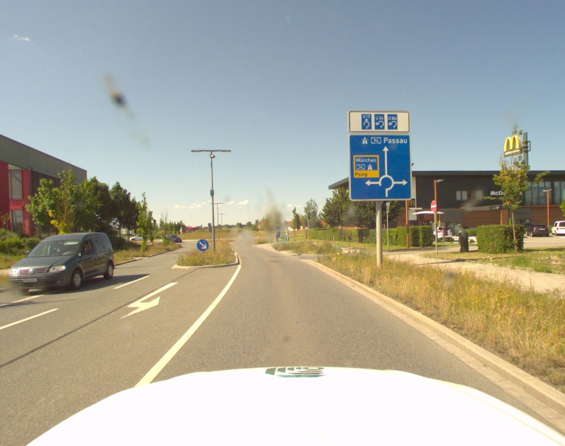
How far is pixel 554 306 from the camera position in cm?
582

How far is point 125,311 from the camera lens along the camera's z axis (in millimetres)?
7550

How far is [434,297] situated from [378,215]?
27958mm

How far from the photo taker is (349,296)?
8661 millimetres

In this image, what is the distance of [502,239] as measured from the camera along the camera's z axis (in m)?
17.6

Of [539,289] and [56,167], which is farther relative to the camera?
[56,167]

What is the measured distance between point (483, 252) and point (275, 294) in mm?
14209

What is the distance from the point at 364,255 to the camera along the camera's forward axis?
17.4 metres

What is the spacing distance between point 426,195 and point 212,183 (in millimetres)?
38623

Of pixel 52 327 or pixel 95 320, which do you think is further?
pixel 95 320

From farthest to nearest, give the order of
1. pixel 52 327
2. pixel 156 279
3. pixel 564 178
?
pixel 564 178 → pixel 156 279 → pixel 52 327

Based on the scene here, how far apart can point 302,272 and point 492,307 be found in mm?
8426

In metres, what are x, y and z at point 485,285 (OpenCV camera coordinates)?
(4.32, 1.32, 7.48)

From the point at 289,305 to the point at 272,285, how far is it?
2.92 metres

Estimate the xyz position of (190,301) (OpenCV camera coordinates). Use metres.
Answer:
(-2.12, 1.83, 8.43)

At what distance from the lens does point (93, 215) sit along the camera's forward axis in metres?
39.6

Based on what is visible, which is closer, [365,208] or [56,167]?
[365,208]

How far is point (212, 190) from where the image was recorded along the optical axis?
23.6 m

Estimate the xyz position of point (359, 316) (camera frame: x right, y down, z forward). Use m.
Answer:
(1.41, 1.67, 6.45)

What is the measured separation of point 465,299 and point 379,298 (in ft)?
6.95

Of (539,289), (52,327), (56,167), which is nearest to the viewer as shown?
(52,327)

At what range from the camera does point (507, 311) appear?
5.38 m

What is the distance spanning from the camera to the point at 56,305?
859 cm
